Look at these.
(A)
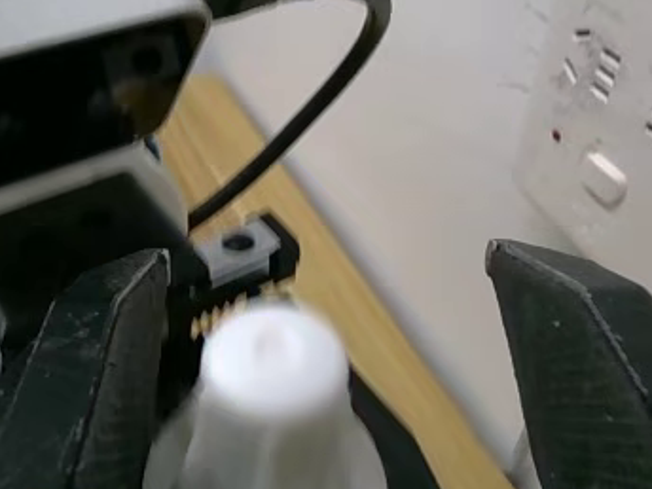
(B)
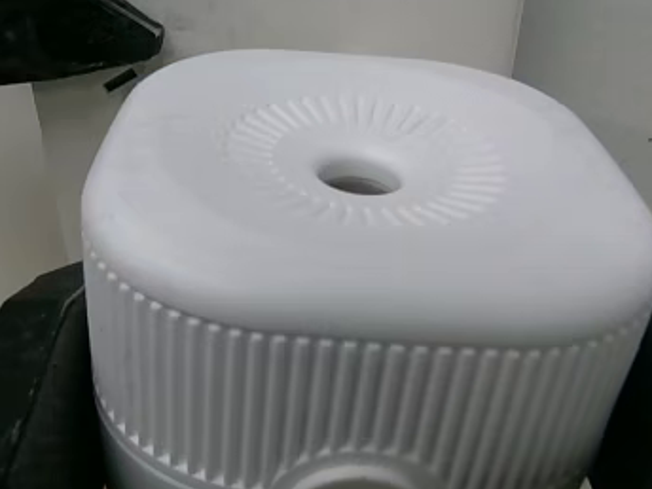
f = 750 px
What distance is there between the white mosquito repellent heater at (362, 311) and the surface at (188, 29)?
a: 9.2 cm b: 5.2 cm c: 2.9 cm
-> a
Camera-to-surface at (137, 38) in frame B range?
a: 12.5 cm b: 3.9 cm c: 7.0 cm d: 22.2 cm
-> a
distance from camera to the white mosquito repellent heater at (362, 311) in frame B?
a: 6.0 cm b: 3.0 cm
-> a
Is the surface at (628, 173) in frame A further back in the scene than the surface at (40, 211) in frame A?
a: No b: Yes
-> b
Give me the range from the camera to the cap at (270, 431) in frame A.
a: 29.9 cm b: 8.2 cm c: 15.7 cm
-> b
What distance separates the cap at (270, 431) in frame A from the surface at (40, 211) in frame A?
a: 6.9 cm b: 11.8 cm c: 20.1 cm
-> a
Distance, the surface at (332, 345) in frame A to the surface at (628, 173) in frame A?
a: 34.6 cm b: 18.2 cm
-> b
